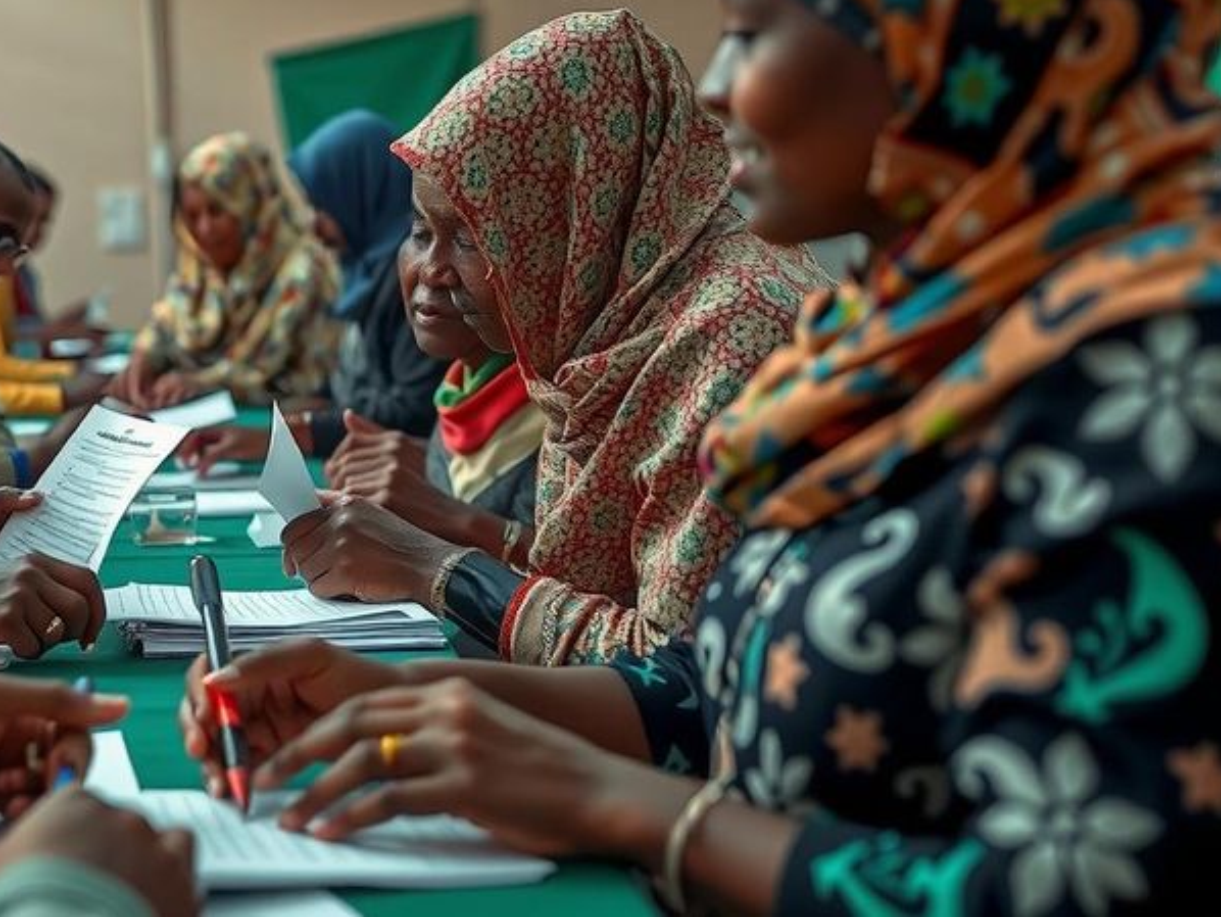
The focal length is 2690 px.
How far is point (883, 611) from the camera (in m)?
1.56
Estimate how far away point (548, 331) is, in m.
2.45
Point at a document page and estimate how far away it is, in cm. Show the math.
Pixel: (327, 858)
Edges: (111, 801), (550, 871)
Apparent span = √((550 − 111)² + (871 − 801)²) = 445 px
Actual span ≈ 27.4 cm
Distance = focal length × actual span / apparent span = 2690 × 27.4 / 445 = 165.6 cm
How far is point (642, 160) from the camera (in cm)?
240.4
